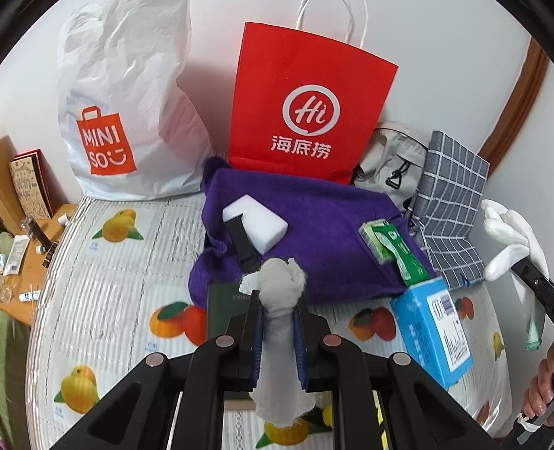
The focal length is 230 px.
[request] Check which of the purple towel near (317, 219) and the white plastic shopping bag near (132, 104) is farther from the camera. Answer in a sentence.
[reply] From the camera's viewpoint, the farther of the purple towel near (317, 219) and the white plastic shopping bag near (132, 104) is the purple towel.
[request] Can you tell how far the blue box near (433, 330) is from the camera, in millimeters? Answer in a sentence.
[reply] The z-distance from the camera to the blue box near (433, 330) is 219 mm.
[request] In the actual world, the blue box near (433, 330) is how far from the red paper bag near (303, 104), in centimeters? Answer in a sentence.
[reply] A string stretched from the blue box near (433, 330) to the red paper bag near (303, 104) would measure 35.6 cm.
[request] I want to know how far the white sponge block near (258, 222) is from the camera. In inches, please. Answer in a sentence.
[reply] Measured from the camera, the white sponge block near (258, 222) is 11.9 in away.
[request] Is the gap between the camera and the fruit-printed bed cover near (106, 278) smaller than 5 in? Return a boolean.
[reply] False
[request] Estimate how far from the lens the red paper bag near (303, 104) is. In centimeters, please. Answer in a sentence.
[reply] The depth of the red paper bag near (303, 104) is 29.6 cm.
